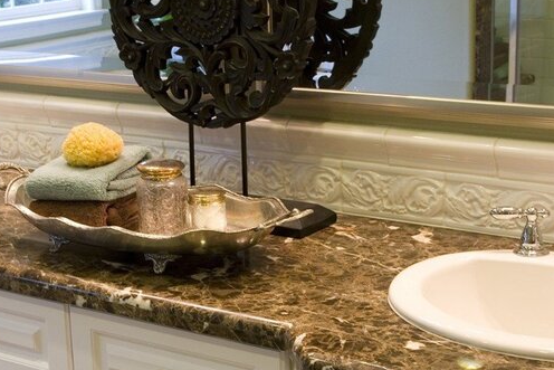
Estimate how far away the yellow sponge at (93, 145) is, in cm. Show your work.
Edges: (61, 145), (124, 145)
Real span ≈ 10.2 cm
Span in the image = 124 - 61 = 63 px
Focal length ≈ 1170 px
Depth = focal length × real span / span in the image = 1170 × 10.2 / 63 = 189.4 cm
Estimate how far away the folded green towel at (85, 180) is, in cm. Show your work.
Edges: (27, 175), (150, 157)
Real span ≈ 20.0 cm
Span in the image = √((150 - 27)² + (175 - 157)²) = 124 px
Depth = focal length × real span / span in the image = 1170 × 20.0 / 124 = 188.7 cm
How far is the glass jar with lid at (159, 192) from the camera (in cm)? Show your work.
Edges: (162, 159), (162, 235)
Real span ≈ 11.8 cm
Span in the image = 235 - 159 = 76 px
Depth = focal length × real span / span in the image = 1170 × 11.8 / 76 = 181.7 cm
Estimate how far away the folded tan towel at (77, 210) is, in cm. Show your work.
Edges: (29, 207), (136, 200)
Real span ≈ 17.3 cm
Span in the image = √((136 - 29)² + (207 - 200)²) = 107 px
Depth = focal length × real span / span in the image = 1170 × 17.3 / 107 = 189.2 cm
